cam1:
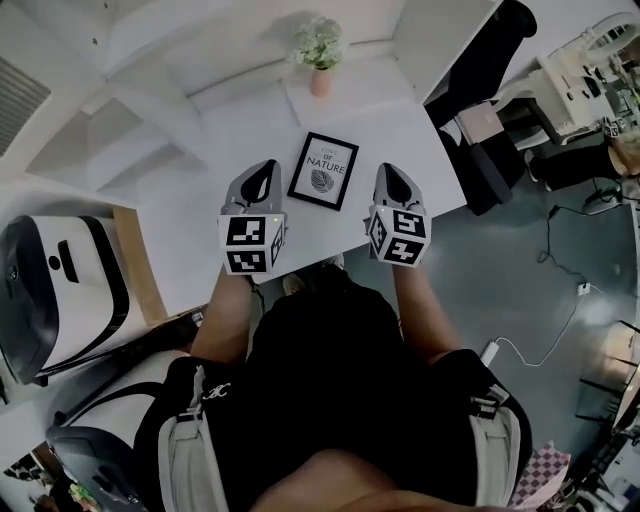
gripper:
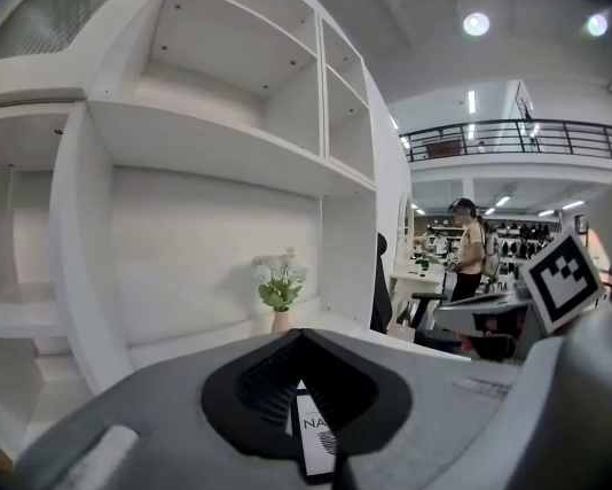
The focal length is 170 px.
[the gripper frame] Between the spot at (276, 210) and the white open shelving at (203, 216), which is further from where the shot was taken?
the spot at (276, 210)
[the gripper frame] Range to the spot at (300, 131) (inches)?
~14.8 inches
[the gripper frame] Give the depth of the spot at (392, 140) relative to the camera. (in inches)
~59.9 inches
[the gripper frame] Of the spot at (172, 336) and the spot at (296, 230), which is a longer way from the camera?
the spot at (296, 230)
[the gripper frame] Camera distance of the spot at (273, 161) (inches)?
~13.0 inches
